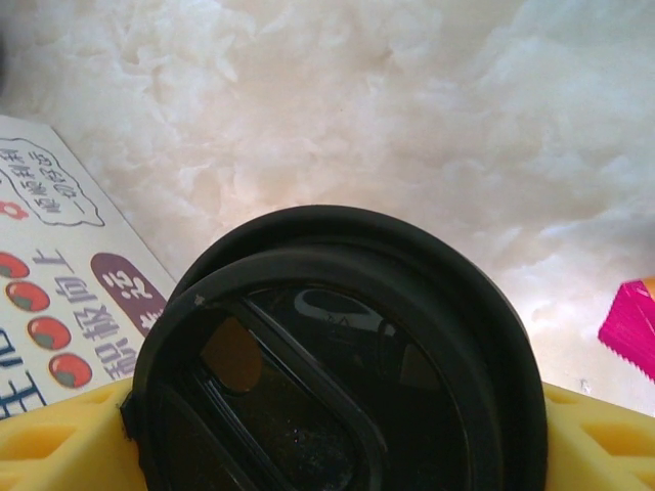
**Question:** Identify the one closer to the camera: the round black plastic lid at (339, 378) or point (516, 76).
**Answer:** The round black plastic lid at (339, 378).

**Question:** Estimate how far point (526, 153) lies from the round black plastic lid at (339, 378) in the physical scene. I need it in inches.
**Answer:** Approximately 6 in.

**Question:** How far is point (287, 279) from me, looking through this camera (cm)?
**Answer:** Approximately 7 cm.

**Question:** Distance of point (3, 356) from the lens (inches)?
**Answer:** Approximately 5 in.

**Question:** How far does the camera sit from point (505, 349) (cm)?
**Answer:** Approximately 7 cm.

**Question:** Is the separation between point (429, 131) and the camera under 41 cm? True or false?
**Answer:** True.

